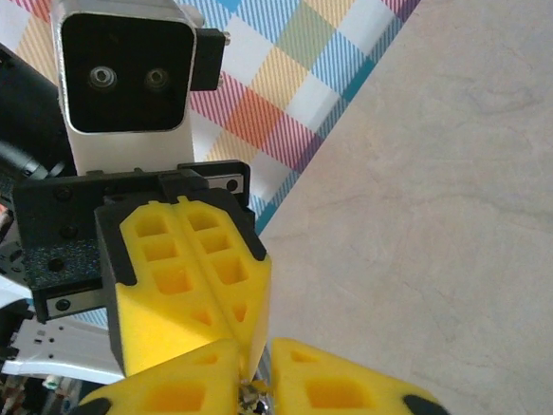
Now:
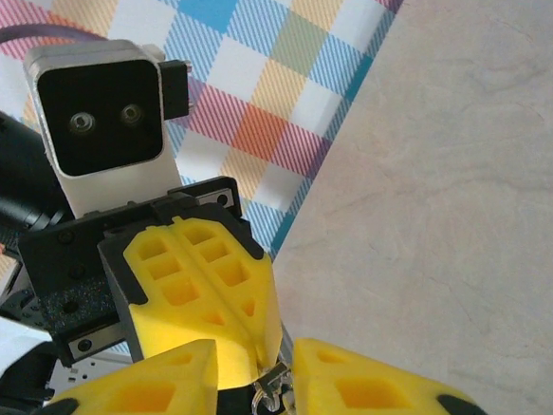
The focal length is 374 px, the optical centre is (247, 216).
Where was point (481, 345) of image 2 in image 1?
[445, 351]
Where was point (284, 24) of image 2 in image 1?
[294, 13]
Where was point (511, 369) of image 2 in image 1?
[470, 376]
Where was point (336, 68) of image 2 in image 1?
[338, 66]
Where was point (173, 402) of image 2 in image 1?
on the gripper
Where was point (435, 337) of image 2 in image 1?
[402, 339]
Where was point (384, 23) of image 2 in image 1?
[391, 29]
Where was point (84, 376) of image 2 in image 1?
[51, 340]
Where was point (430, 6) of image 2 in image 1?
[439, 20]
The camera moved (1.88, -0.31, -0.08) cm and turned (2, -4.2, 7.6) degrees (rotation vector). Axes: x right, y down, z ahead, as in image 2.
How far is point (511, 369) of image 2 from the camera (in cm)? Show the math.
Match in image 1: (470, 376)
Lens distortion: small
With the camera's turn undone = (470, 376) rotated by (-2, 4.2, -7.6) degrees = (534, 365)
Disparity in x = 534 - 511 = 23 px
Pixels from centre = 534 - 247 = 287 px
Depth = (focal length · move right - pixels from centre · move ahead) / disparity = (374 · 1.88 - 287 · (-0.08)) / 23 = (703.12 - (-22.96)) / 23 = 726.08 / 23 = 31.6 cm
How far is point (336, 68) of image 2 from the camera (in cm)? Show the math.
Match in image 1: (338, 66)
Lens distortion: small
With the camera's turn undone = (338, 66) rotated by (-2, 4.2, -7.6) degrees = (346, 66)
Disparity in x = 346 - 336 = 10 px
Pixels from centre = 346 - 247 = 99 px
Depth = (focal length · move right - pixels from centre · move ahead) / disparity = (374 · 1.88 - 99 · (-0.08)) / 10 = (703.12 - (-7.92)) / 10 = 711.04 / 10 = 71.1 cm
